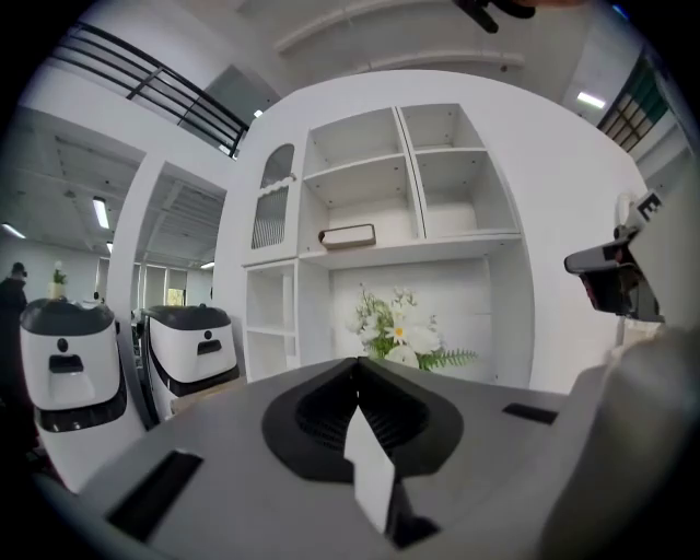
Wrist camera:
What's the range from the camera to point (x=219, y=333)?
83.2 cm
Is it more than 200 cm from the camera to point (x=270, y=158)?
No
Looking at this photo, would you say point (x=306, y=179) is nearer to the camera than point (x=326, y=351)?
Yes
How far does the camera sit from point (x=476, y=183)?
50.0 cm
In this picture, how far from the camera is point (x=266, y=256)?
56.4 cm
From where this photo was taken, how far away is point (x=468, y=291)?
56.9 cm
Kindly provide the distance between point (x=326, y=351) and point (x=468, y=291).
63.4 cm
